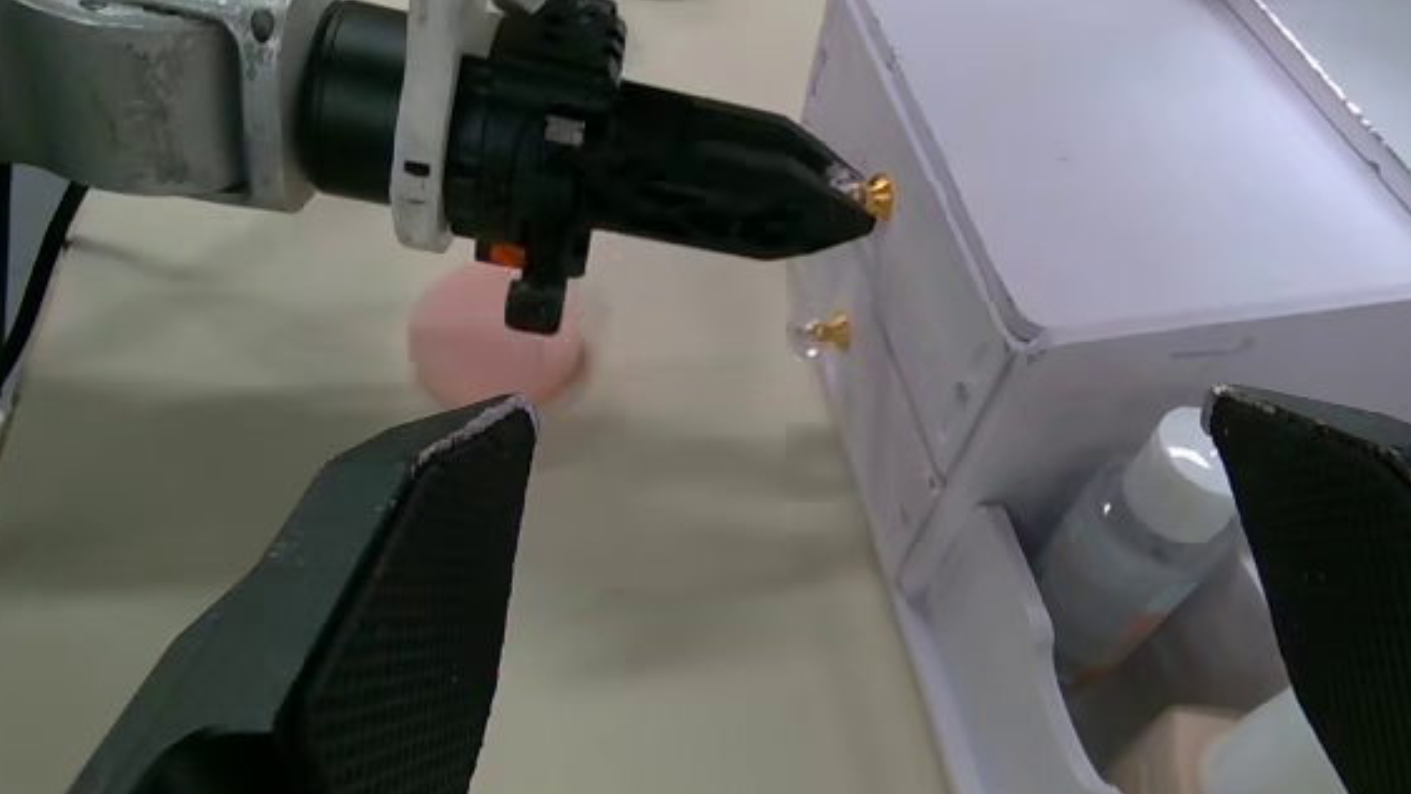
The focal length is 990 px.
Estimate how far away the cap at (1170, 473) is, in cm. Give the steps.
True size ≈ 2.4 cm
Endpoints: (1152, 434), (1201, 541)
Size in pixels = √((1201 − 1152)² + (541 − 434)²) = 118 px
Depth = focal length × true size / size in pixels = 990 × 2.4 / 118 = 20.1 cm
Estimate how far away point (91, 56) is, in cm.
21.1
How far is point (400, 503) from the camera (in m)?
0.070
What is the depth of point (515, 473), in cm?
9.6
